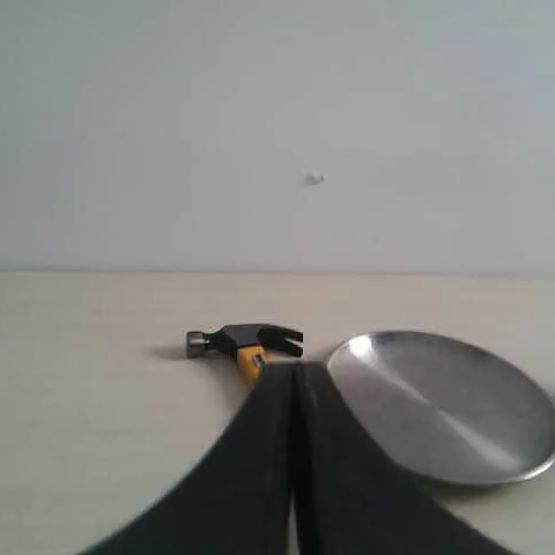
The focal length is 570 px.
Estimate how far the plate at (444, 406) sits to the left or right of the gripper tips.
1: right: 0.131 meters 2: left: 0.131 meters

1

Forward gap along the gripper's pointing direction between gripper tips and the plate at (444, 406)?
1: 0.317 meters 2: 0.513 meters

1

How much higher or lower than the tool line is the plate at (444, 406), as seen by the wrist camera?
1: down: 0.228 meters 2: up: 0.228 meters

1

